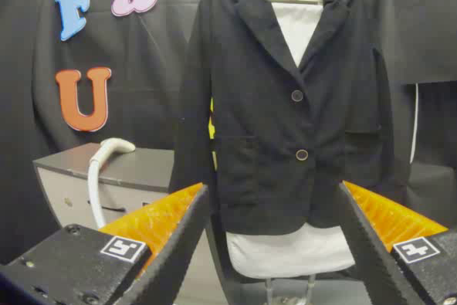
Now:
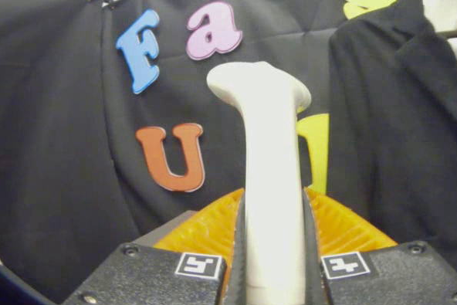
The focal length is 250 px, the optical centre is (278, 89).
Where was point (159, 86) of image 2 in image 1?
[82, 35]
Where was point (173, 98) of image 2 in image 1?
[92, 46]
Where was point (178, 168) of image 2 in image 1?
[86, 108]
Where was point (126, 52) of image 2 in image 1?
[62, 4]
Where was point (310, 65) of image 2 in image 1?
hidden
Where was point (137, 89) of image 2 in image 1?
[64, 37]
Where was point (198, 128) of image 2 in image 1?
[108, 71]
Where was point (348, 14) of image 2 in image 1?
out of view
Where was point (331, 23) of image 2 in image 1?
out of view
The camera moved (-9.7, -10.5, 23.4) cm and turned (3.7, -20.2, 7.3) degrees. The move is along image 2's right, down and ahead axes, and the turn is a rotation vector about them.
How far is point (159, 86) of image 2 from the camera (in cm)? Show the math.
Match in image 1: (82, 35)
Lens distortion: too large to triangulate
Depth by eye ≈ 85.4 cm
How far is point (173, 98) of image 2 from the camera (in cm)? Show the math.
Match in image 1: (92, 46)
Lens distortion: too large to triangulate
Depth by eye ≈ 84.0 cm
